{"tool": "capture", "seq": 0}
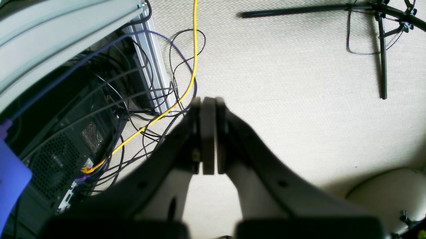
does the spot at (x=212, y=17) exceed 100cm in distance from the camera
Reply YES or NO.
NO
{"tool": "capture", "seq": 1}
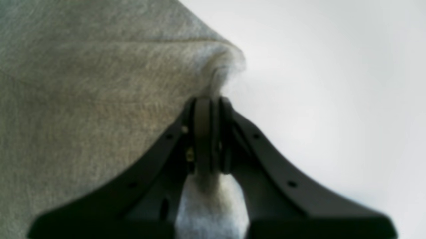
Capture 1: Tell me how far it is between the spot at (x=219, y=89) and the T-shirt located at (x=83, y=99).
about 8.6cm
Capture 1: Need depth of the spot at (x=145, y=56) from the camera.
about 11.5cm
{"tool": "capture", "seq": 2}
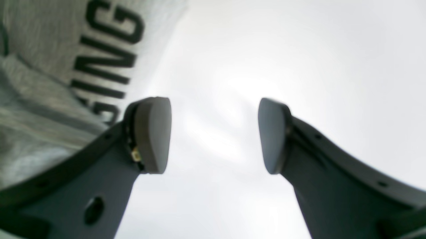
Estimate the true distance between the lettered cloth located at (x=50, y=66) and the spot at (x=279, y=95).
about 18.3cm
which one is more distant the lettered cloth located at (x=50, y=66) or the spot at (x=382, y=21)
the spot at (x=382, y=21)
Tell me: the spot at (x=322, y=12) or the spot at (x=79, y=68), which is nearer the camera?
the spot at (x=79, y=68)
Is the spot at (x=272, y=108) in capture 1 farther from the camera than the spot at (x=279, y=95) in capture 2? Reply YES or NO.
NO
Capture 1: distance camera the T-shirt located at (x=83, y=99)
about 11.4cm
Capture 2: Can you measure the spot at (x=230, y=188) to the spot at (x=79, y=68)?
about 15.7cm
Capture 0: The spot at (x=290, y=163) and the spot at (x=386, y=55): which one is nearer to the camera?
the spot at (x=386, y=55)
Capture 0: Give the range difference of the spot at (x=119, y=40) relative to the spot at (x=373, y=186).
about -59.4cm
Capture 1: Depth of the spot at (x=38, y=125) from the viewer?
about 11.6cm
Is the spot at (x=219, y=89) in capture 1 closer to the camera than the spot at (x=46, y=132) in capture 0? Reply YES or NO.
YES
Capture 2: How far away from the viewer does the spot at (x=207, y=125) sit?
about 16.9cm
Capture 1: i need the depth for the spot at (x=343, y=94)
about 12.0cm
